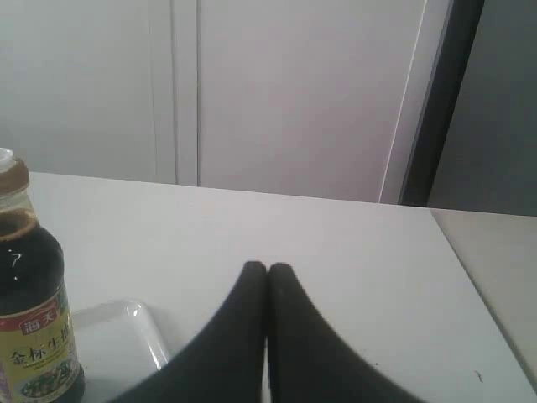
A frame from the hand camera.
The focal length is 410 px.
Work out whether, in its camera frame, the gripper shifts up or down to point straight at the soy sauce bottle at <42, 371>.
1) up
2) down
2) down

What's the left-right separation from the fingertips to the cap at <13, 171>?
1) right: 160 mm
2) left: 160 mm
2) left: 160 mm

Is the soy sauce bottle at <42, 371> to the gripper's left or to its right?
1) left
2) right
1) left

if the hand moves 70 mm straight ahead, does it still fall short of the cap at <13, 171>
1) No
2) Yes
2) Yes

How far in front of the tool tip does the soy sauce bottle at <42, 371> sit along the gripper's pointing direction, ignoring sideways offset?
1) 205 mm
2) 102 mm
3) 144 mm
4) 291 mm
3) 144 mm

